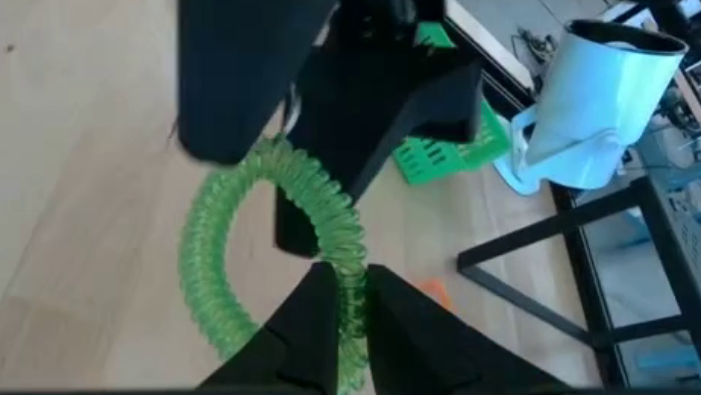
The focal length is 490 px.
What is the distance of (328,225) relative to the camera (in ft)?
0.35

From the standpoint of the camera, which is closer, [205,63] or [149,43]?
[205,63]

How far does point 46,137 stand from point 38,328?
0.09 m

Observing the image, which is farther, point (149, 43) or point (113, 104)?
point (149, 43)

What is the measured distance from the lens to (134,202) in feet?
0.78

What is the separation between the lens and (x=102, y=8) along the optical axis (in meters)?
0.28

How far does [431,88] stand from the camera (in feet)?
0.48

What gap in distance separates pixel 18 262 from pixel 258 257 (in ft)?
0.40

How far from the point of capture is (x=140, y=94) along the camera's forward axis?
26.8 centimetres

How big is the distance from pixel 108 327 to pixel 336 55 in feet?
0.49

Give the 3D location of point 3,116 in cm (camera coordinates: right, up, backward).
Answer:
(-15.6, 3.7, -20.9)

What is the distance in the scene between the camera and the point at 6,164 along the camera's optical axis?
0.20m

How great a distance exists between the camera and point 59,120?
0.23 metres

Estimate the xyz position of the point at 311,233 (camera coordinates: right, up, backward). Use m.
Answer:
(-0.010, -0.009, -0.123)

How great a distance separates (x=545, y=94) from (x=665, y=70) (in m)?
0.10

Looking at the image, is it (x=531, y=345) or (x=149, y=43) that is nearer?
(x=149, y=43)

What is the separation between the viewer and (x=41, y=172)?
211 millimetres

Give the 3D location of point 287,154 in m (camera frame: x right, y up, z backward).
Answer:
(-0.015, 0.010, -0.113)

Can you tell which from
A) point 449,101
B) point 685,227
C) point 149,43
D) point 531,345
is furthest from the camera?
point 531,345

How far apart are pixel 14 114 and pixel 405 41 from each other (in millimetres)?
181

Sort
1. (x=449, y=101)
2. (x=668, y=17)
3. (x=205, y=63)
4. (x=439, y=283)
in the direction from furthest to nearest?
(x=668, y=17), (x=439, y=283), (x=449, y=101), (x=205, y=63)

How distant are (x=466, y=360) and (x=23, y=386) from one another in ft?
0.59

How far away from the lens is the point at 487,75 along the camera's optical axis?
2.052 feet
